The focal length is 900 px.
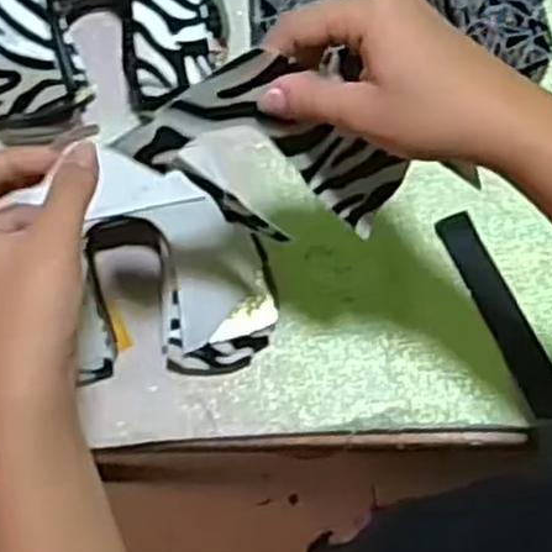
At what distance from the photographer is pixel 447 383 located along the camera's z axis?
57.9cm

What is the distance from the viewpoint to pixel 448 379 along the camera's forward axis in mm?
579

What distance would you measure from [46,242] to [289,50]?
13.0 cm

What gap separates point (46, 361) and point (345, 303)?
0.875 ft

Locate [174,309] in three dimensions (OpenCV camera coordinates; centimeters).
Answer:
(-6.4, 2.1, 58.1)

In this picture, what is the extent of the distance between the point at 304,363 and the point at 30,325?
252mm

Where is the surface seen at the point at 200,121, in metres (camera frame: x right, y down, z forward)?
(-0.033, -0.068, 0.396)

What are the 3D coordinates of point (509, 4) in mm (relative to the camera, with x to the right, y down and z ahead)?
(157, -183, 588)

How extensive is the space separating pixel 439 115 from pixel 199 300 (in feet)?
0.84

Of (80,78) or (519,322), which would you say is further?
(80,78)

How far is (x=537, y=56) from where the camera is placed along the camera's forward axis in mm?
592

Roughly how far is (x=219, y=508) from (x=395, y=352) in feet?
0.51

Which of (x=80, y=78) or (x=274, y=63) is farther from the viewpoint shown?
(x=80, y=78)

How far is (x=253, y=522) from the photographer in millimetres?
606

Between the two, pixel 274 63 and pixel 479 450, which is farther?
pixel 479 450

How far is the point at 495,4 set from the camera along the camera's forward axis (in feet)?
1.93

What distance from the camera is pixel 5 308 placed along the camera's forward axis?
1.235 ft

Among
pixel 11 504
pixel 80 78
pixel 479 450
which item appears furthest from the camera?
pixel 80 78

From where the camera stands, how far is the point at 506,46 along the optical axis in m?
0.59

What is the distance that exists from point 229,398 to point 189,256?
99mm

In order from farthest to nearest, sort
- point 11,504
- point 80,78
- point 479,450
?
point 80,78, point 479,450, point 11,504

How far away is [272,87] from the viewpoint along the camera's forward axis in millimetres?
389

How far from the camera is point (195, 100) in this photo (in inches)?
15.29
